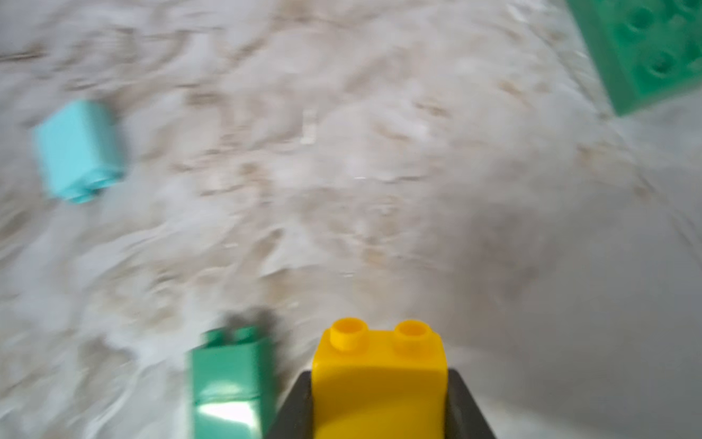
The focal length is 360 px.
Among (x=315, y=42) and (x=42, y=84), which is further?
(x=42, y=84)

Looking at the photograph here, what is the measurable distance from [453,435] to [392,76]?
0.130 m

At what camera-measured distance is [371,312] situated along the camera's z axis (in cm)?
15.3

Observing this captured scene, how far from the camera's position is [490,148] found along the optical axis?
142 millimetres

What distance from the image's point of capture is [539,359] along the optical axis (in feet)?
0.435

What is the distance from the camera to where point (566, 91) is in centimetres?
13.4

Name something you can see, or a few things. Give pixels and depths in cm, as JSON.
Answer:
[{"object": "yellow brick", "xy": [379, 409], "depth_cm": 7.8}]

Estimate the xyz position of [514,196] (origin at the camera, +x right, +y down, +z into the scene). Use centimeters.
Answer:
(6.6, -0.9, 13.8)

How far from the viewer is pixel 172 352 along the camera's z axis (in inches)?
7.12

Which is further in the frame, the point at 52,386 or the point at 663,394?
the point at 52,386

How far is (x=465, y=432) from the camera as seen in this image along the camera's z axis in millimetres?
74

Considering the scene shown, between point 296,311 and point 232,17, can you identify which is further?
point 232,17

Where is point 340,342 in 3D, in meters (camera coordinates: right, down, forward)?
(-0.002, 0.025, 0.082)

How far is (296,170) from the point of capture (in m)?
0.168

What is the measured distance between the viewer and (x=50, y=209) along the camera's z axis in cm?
21.1

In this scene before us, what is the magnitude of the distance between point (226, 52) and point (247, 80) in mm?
20

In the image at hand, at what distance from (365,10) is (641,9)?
11.0 cm

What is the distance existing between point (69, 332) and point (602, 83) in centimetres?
27.3
